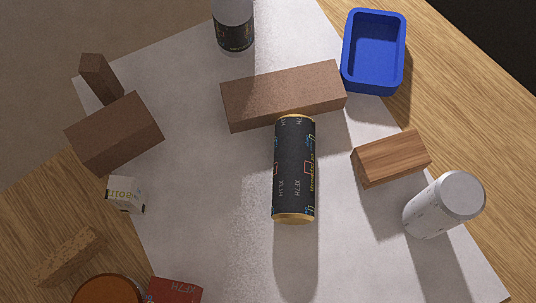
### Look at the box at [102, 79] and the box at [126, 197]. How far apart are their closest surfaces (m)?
0.123 meters

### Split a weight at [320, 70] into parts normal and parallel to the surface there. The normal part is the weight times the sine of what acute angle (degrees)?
90°

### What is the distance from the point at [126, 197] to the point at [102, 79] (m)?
0.155 meters

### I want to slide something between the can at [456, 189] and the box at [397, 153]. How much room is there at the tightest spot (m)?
0.033 meters

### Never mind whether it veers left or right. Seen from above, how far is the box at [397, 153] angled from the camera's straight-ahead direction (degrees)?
70°

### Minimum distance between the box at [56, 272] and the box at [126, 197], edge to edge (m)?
0.036 meters

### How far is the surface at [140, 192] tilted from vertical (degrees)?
0°

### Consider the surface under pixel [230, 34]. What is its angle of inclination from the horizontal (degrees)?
90°

